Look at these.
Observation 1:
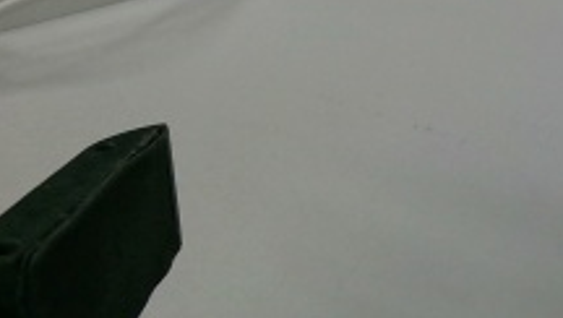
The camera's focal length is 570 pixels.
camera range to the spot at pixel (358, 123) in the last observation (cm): 23
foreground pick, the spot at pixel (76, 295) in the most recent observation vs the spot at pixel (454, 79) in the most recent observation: spot at pixel (76, 295) in the most recent observation
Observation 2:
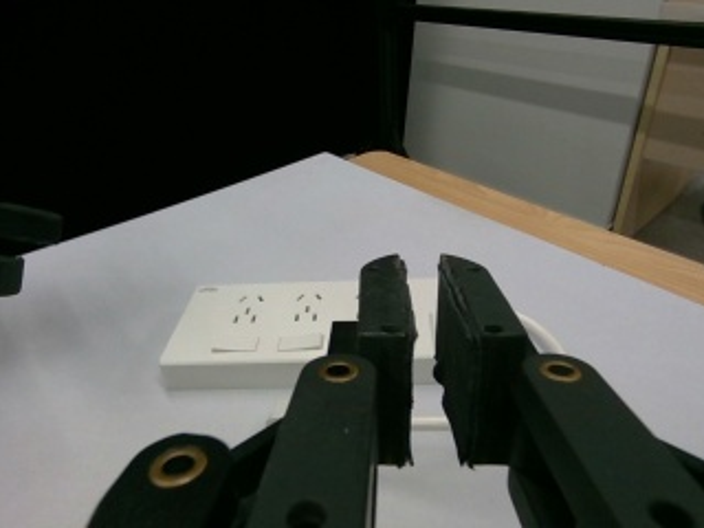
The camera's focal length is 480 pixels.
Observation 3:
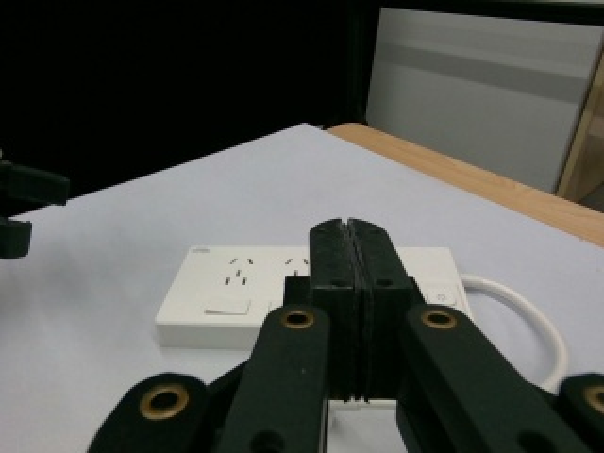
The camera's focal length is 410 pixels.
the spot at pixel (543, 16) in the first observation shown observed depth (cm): 26
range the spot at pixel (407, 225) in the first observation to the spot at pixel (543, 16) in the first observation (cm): 15
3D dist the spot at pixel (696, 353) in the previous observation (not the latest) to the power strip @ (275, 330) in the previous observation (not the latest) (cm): 29
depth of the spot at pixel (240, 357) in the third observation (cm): 28
